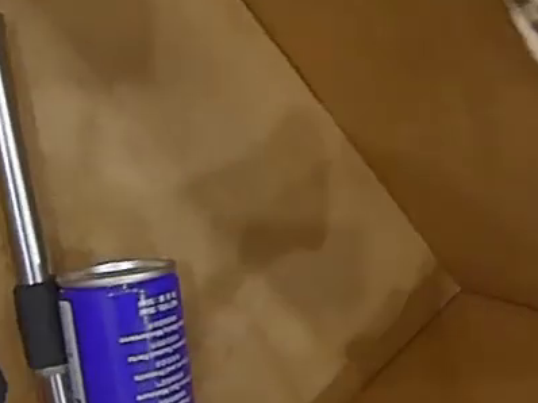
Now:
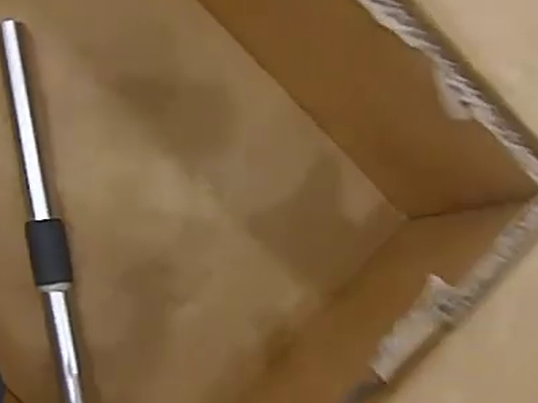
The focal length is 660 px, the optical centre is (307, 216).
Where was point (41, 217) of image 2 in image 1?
[33, 279]
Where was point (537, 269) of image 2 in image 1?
out of view
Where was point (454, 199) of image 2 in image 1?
out of view
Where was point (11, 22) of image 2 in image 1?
out of view
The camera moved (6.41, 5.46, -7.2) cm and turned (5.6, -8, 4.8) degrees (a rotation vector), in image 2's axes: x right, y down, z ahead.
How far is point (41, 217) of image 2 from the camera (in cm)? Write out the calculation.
Same point in image 1: (33, 279)
Lens distortion: small
Corrected for the turn = (33, 279) rotated by (-5.6, 8, -4.8) degrees = (141, 359)
Shift in y = 359 - 217 = 142 px
Pixels from centre = 359 - 216 = 143 px
Depth = (focal length × move down - pixels from centre × move ahead) / shift = (660 × 5.46 - 143 × (-7.2)) / 142 = (3603.6 - (-1029.6)) / 142 = 4633.2 / 142 = 32.6 cm
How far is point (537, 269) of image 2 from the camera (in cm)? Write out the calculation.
Same point in image 1: out of view, so can't triangulate
Depth by eye ≈ 21.8 cm
